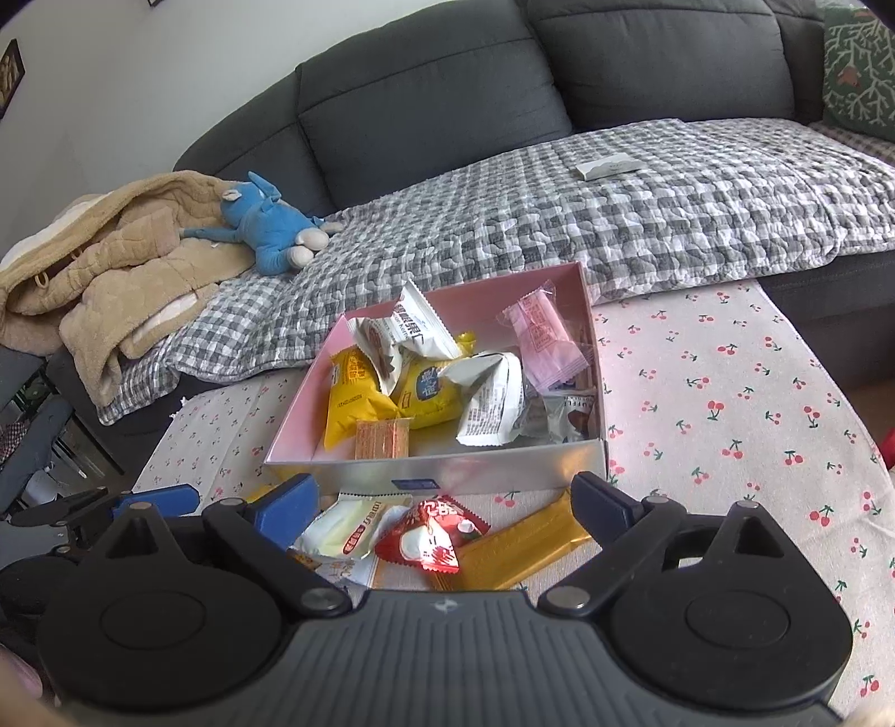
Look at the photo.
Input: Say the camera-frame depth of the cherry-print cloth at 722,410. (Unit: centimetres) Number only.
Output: 23.8
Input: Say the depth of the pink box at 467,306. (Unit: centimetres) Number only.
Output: 39.8
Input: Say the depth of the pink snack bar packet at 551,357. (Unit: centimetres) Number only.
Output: 26.8
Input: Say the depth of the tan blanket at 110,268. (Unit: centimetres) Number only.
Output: 70.9
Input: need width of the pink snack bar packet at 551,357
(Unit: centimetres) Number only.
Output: 3.6
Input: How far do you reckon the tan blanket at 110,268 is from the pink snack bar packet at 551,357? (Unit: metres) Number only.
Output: 0.984
